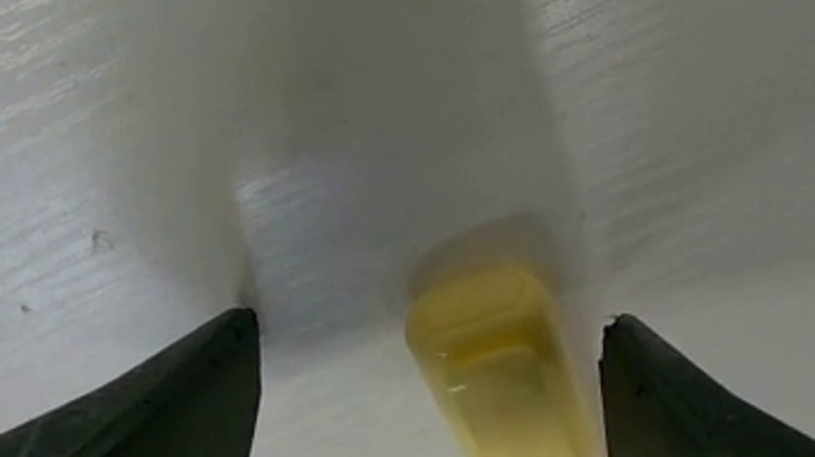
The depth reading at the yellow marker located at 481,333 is fourteen centimetres.
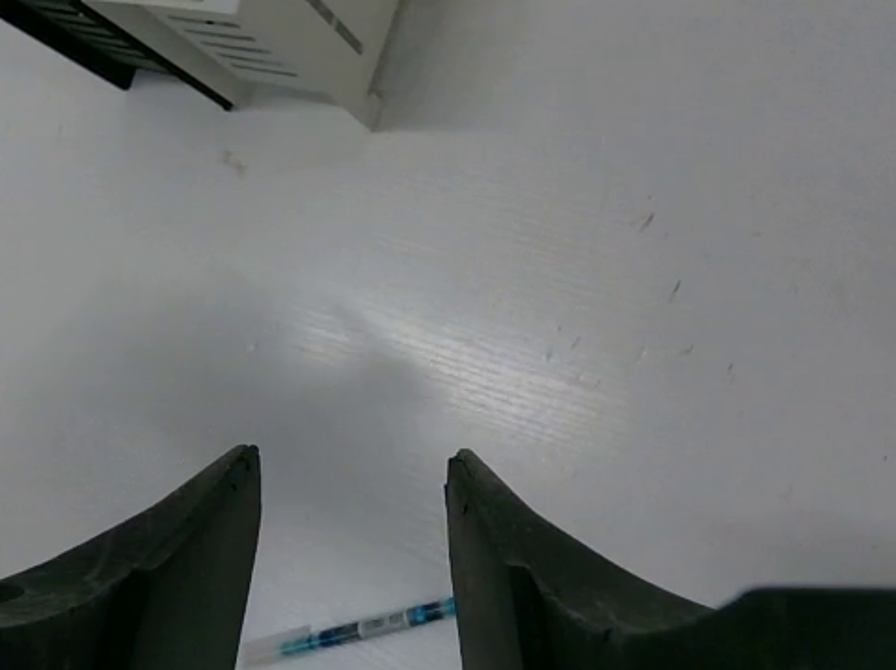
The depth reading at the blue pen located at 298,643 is forty-one centimetres.
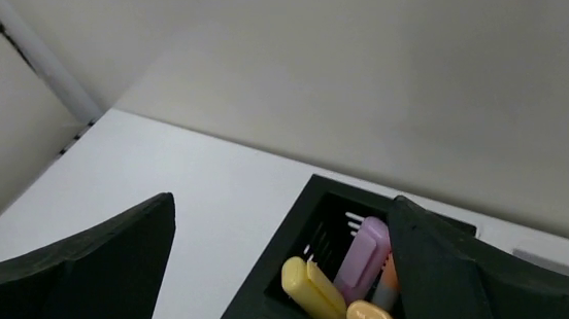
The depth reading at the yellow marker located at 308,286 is twenty-two centimetres.
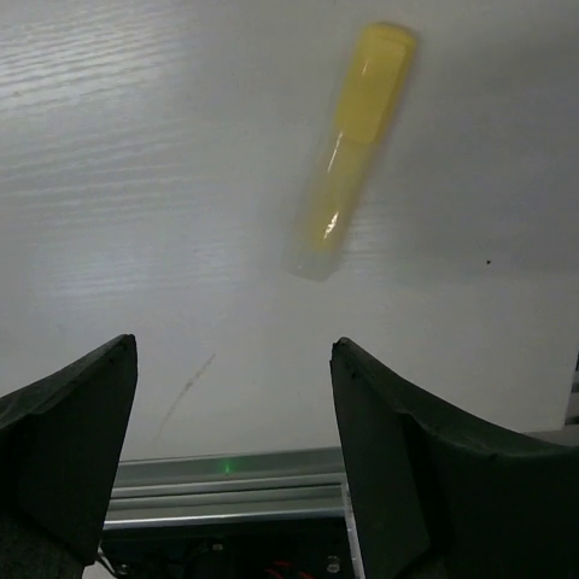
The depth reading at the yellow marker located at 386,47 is nineteen centimetres.
